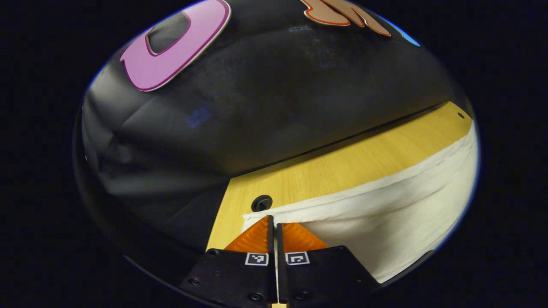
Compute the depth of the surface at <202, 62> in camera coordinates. 8.5 cm
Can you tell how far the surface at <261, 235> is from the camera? 9.1 cm
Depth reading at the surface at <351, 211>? 10.4 cm
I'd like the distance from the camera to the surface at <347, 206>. 10.9 cm
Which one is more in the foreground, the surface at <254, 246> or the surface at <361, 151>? The surface at <254, 246>
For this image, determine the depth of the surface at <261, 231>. 9.7 cm
